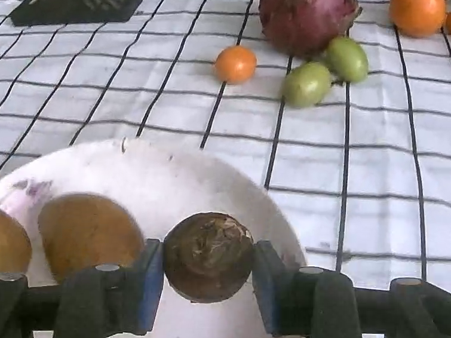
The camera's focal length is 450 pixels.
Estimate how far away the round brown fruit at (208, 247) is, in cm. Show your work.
Real span ~ 3.0 cm
Edges: (208, 212), (208, 302)
Span in the image = 302 - 212 = 90 px
Distance from the camera = focal length * real span / span in the image = 450 * 3.0 / 90 = 15.0 cm
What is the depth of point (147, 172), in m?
0.258
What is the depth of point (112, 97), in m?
0.346
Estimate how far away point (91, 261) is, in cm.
19.6
